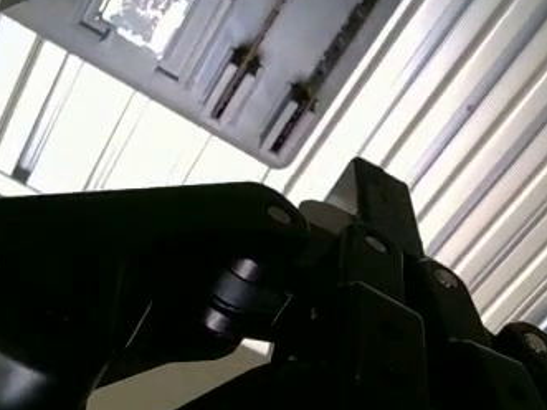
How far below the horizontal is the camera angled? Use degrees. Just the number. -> 62
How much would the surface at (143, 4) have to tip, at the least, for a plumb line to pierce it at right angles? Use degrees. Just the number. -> 1
